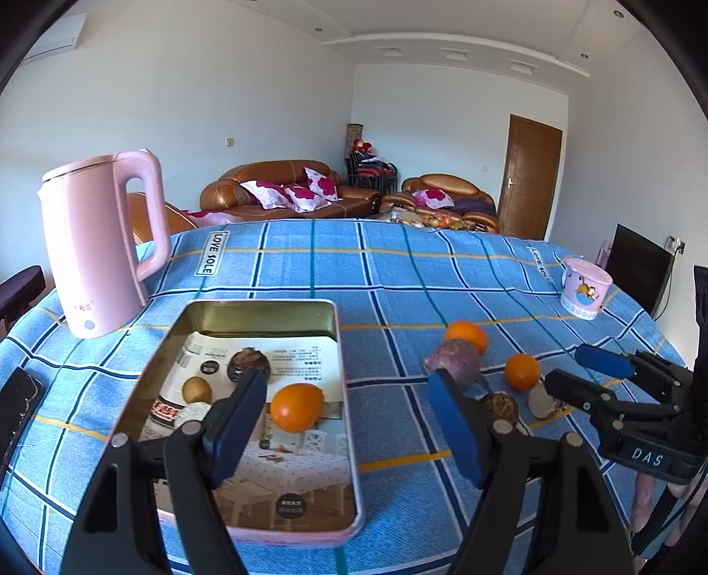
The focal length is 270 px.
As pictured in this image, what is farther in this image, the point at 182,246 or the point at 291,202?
the point at 291,202

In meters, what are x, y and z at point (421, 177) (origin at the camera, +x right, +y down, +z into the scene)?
(1.100, -1.832, 3.549)

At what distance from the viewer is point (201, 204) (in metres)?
2.110

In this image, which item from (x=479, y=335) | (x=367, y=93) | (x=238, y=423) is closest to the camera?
(x=238, y=423)

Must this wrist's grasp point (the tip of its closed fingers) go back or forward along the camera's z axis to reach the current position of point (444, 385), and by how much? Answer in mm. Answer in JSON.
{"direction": "back", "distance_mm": 35}

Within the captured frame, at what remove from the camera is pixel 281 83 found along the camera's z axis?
2.353m

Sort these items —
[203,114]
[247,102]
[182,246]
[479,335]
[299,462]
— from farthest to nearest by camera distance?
[247,102] > [203,114] > [182,246] > [479,335] > [299,462]

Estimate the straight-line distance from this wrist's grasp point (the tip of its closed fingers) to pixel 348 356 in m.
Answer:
0.125

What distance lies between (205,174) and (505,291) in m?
2.605

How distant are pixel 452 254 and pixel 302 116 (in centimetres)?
346.8

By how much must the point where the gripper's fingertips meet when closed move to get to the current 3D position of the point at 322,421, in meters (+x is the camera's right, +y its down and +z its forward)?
(-0.017, 0.054, 0.057)

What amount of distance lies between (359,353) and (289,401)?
0.348ft

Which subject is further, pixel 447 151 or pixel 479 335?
pixel 447 151

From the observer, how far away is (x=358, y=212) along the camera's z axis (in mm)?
2941

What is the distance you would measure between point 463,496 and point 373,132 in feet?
15.434

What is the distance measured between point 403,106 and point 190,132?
127.67 inches

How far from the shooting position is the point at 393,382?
0.744ft

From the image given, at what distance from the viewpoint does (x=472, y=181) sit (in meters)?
3.500

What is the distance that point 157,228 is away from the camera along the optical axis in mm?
265

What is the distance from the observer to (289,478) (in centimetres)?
14.5

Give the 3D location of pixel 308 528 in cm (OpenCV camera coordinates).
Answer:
(-2.2, 13.1, 11.4)

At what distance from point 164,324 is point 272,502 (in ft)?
0.777

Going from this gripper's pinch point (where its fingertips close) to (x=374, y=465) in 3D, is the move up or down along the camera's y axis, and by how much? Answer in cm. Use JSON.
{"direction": "down", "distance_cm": 7.5}

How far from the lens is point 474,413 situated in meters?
0.079

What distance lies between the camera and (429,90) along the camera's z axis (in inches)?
122.30

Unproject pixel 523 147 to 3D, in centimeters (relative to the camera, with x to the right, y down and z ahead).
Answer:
(265.6, -232.6, 291.4)

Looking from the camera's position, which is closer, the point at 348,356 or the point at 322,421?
the point at 322,421
